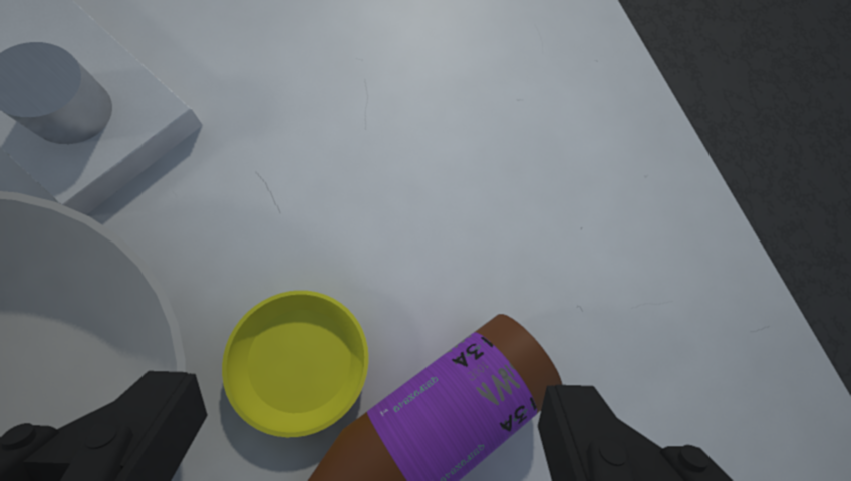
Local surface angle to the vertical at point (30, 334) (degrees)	90 deg
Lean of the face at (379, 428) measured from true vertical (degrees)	43 deg
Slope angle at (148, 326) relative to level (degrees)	46 deg
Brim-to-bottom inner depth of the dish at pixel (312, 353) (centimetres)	1.0 cm
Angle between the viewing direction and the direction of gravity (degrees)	17 deg
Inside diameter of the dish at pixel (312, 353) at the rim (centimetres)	5.8 cm
